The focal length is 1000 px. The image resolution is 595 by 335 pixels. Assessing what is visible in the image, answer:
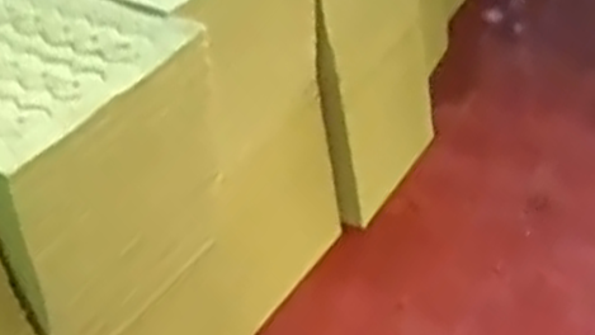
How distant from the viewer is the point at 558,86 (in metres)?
0.755

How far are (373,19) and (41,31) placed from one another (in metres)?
0.232

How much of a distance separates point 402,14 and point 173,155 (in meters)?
0.248

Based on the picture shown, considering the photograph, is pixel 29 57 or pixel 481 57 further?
pixel 481 57

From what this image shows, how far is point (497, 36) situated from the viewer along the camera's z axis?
84.6 centimetres

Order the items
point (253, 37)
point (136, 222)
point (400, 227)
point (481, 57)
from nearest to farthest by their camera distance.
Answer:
point (136, 222), point (253, 37), point (400, 227), point (481, 57)

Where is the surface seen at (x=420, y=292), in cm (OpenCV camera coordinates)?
(7.6, 7.7, 61.2)

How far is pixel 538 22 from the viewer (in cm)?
86.0

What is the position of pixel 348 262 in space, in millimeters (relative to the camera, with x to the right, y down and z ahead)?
(33, 61, 644)

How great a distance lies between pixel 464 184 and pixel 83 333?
1.047ft

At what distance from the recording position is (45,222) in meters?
0.402

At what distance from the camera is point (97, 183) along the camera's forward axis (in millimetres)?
427

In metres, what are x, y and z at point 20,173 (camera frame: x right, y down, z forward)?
(-0.102, 0.002, 0.380)

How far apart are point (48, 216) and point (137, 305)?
9.4cm

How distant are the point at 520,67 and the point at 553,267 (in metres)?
0.235

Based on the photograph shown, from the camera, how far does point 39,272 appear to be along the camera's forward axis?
0.411 m

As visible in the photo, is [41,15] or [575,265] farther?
[575,265]

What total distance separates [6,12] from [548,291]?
344 millimetres

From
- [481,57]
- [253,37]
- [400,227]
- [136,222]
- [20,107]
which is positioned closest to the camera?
[20,107]

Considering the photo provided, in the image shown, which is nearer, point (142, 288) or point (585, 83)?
point (142, 288)

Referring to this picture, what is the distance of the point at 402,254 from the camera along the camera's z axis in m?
0.645

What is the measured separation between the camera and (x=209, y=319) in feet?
1.775

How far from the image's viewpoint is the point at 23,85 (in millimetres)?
426
